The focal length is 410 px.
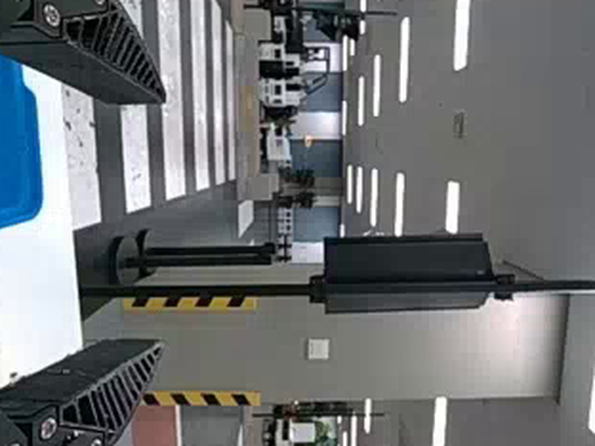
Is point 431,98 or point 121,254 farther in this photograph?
point 431,98

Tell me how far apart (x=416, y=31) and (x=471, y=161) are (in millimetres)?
2839

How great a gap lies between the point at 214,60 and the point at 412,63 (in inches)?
113.52

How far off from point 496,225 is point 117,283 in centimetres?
285.8

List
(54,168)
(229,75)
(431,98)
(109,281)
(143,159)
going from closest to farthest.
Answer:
1. (54,168)
2. (109,281)
3. (143,159)
4. (431,98)
5. (229,75)

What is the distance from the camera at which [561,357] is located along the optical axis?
248.7 cm

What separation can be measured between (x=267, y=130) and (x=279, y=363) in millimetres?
7094

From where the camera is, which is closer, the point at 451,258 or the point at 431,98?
the point at 451,258

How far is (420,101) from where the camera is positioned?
5.522 metres

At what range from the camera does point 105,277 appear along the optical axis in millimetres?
2270

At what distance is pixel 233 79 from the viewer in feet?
20.096

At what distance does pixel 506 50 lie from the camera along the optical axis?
3202mm

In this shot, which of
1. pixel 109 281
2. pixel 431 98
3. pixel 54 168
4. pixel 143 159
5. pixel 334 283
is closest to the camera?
pixel 54 168

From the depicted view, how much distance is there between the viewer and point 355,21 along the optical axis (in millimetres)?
6335

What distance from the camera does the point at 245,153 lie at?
6.826 m

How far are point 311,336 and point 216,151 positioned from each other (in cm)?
319.7

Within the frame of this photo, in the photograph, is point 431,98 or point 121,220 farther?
point 431,98

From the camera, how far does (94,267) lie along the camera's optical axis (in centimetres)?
214.7

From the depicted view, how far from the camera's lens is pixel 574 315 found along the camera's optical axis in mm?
2358

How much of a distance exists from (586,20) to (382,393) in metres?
2.499

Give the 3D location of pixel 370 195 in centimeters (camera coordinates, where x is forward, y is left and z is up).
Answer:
(861.2, -154.5, 58.3)

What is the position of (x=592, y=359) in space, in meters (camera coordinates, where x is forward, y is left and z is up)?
(2.212, -1.641, -0.761)

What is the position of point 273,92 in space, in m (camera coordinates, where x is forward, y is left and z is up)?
(8.877, 0.505, 2.813)
